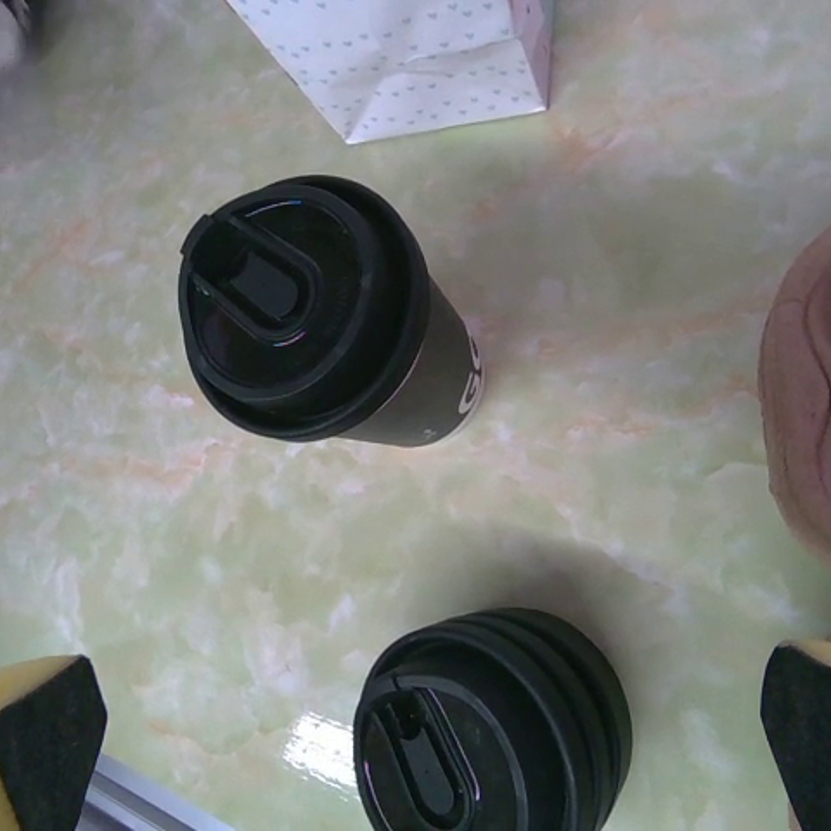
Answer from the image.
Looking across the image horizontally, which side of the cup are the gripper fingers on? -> right
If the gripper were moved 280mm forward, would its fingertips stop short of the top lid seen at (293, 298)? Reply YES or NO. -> NO
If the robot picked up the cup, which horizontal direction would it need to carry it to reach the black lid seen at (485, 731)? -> right
